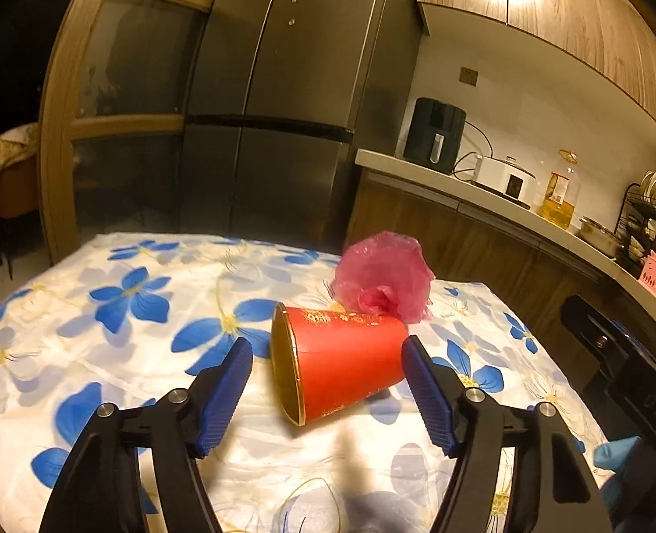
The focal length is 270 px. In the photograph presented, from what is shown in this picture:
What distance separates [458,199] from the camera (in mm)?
721

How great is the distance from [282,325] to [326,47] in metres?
0.779

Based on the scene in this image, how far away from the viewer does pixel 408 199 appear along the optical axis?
0.785 metres

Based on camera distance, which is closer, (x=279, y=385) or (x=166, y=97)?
(x=279, y=385)

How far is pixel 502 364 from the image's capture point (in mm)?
244

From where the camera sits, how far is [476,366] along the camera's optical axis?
231 mm

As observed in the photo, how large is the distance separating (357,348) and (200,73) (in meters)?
1.138

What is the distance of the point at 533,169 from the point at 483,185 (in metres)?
0.433

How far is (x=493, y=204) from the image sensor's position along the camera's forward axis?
2.184ft

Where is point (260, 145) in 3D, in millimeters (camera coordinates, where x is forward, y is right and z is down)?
(775, -210, -383)

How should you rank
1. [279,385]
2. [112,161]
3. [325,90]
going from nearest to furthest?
[279,385] → [325,90] → [112,161]

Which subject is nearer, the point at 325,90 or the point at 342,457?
the point at 342,457

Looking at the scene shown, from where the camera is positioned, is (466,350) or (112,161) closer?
(466,350)

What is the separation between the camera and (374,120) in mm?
835

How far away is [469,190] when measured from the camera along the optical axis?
683 mm

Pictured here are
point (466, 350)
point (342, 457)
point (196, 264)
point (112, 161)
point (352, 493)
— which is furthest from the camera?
point (112, 161)

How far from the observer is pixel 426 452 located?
0.469 feet

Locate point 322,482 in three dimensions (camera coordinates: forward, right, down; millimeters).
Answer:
(115, -3, 120)

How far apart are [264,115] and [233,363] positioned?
2.733 ft

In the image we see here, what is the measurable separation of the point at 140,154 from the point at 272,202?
64.1 cm

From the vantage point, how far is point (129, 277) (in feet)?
0.772

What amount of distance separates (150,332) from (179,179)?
105.2 centimetres

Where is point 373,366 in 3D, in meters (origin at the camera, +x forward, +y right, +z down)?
(0.154, 0.028, 0.060)
